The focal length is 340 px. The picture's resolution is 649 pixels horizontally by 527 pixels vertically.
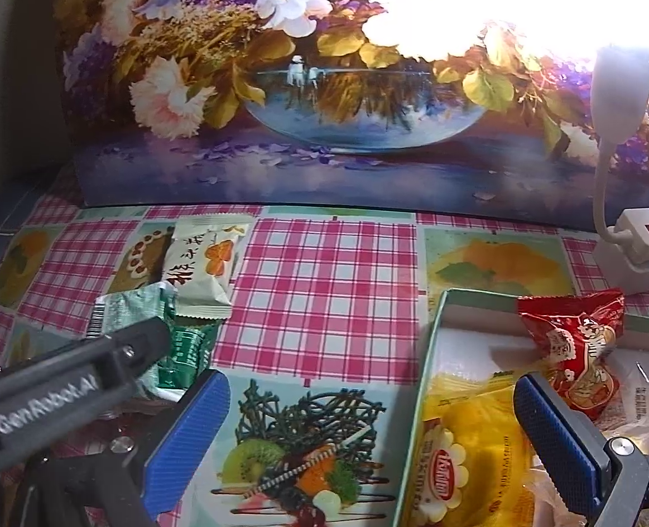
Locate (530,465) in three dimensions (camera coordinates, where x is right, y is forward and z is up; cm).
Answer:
(8.2, 10.4, -8.4)

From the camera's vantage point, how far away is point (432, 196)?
0.250 metres

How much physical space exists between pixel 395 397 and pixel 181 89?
271 mm

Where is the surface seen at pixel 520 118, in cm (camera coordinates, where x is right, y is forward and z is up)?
(13.6, 19.9, 10.5)

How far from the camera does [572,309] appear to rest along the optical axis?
5.76 inches

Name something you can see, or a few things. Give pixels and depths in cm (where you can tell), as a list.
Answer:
- red packet [581, 342]: 12.6 cm
- open box [436, 343]
- yellow packet [464, 470]: 10.2 cm
- floral painting [307, 46]: 20.3 cm

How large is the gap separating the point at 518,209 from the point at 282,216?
0.623 feet

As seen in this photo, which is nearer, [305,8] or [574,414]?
[574,414]

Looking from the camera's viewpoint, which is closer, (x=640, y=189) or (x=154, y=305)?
(x=154, y=305)

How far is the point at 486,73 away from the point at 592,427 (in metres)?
0.218

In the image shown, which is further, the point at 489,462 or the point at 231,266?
the point at 231,266

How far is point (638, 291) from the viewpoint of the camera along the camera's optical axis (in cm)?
18.4

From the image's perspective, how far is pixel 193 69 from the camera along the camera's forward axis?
0.224 metres

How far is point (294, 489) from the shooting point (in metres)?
0.148

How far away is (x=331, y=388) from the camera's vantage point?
0.182 meters

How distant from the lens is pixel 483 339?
18.5 cm

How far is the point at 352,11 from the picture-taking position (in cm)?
18.3

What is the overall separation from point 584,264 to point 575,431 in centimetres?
21.2
